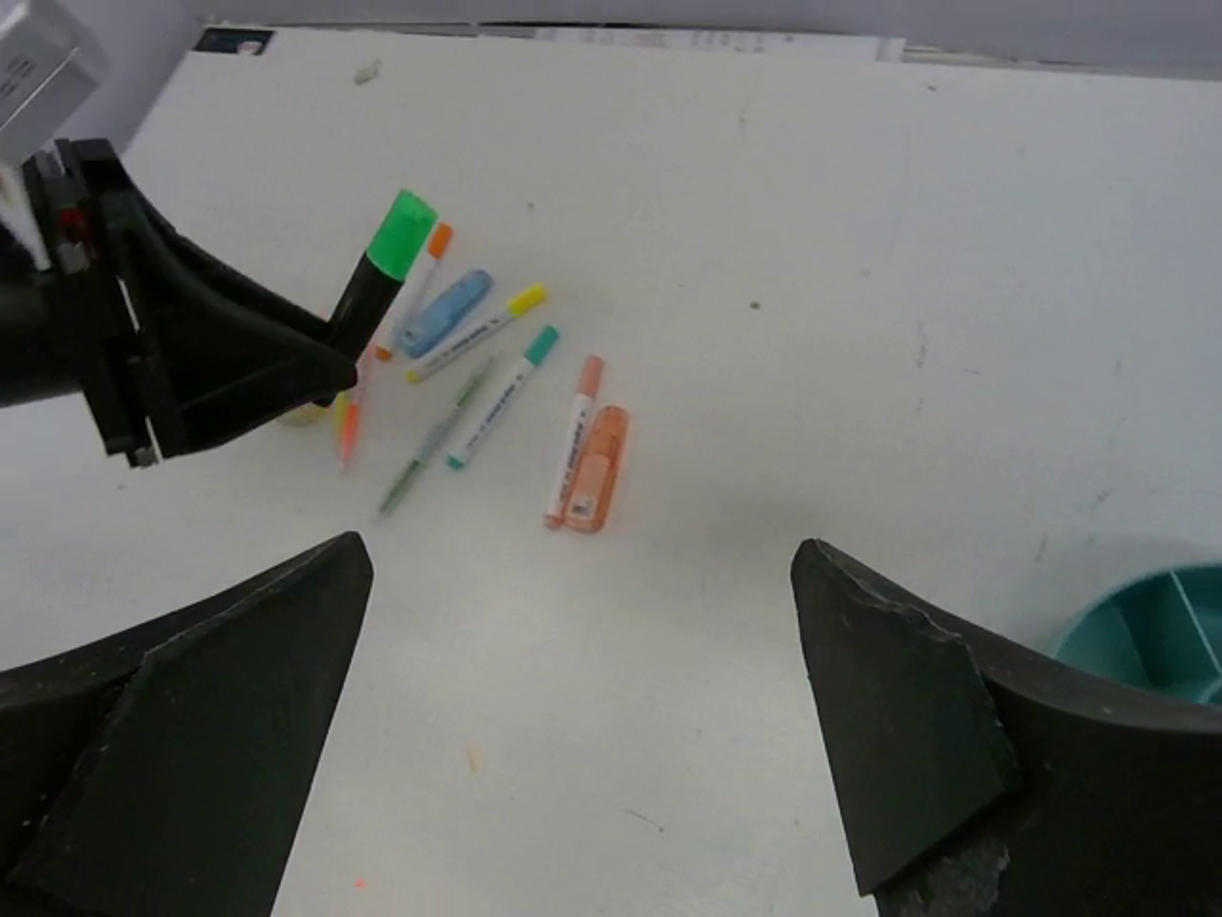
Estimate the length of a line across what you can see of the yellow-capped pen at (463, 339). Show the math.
Actual size ≈ 12.1 cm
Opposite edges: (408, 375), (545, 288)
Size in the image = √((545 - 408)² + (375 - 288)²) = 162 px
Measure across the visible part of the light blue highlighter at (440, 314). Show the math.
Actual size ≈ 8.6 cm
Opposite edges: (404, 351), (484, 271)
Size in the image = √((484 - 404)² + (351 - 271)²) = 113 px
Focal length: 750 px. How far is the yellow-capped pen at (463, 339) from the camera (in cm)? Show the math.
Distance = focal length · actual size / size in the image = 750 · 12.1 / 162 = 56.0 cm
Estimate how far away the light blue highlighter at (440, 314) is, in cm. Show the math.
Distance = focal length · actual size / size in the image = 750 · 8.6 / 113 = 57.1 cm
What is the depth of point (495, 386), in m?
0.543
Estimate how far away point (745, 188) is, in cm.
54.0
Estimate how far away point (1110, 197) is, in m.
0.461
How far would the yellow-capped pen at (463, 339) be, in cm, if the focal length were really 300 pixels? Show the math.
Distance = focal length · actual size / size in the image = 300 · 12.1 / 162 = 22.4 cm
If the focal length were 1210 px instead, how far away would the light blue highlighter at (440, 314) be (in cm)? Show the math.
Distance = focal length · actual size / size in the image = 1210 · 8.6 / 113 = 92.1 cm
